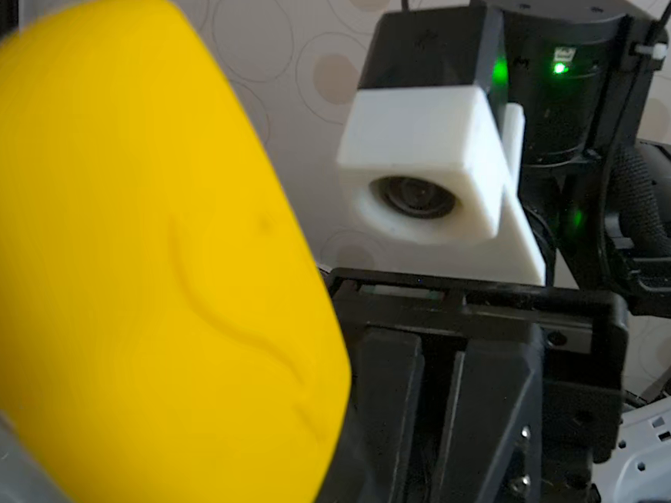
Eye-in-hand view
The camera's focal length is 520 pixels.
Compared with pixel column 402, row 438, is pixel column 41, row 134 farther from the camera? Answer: no
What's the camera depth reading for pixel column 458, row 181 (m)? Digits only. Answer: 0.102
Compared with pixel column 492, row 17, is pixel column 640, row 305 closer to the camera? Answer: no
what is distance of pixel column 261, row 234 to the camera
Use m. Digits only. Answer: 0.062
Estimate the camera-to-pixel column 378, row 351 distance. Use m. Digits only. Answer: 0.155
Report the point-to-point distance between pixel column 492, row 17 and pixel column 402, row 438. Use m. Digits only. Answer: 0.101
